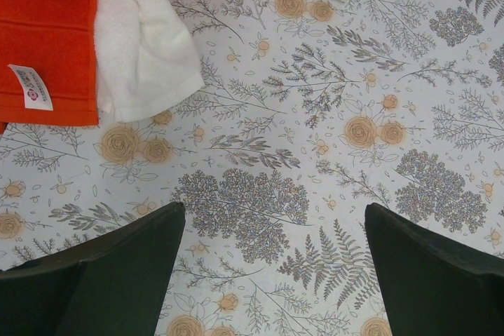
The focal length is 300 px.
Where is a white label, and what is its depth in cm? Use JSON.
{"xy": [37, 100], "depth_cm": 31.9}
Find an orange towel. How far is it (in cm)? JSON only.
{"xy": [37, 32], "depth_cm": 31.0}
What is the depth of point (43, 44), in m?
0.312
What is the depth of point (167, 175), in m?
0.339
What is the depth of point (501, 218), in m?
0.376
